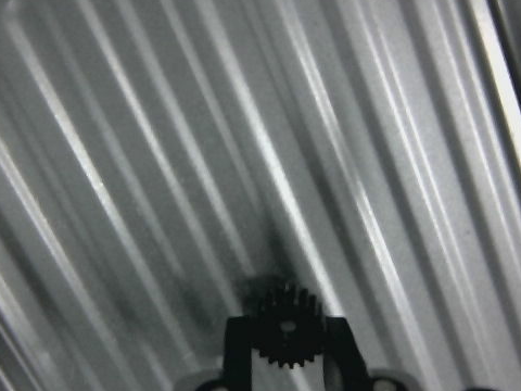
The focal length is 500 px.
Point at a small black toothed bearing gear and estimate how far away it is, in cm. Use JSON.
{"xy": [289, 319], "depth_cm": 15.0}
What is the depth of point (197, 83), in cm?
14.6
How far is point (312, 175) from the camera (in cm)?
15.4
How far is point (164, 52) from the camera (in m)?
0.144
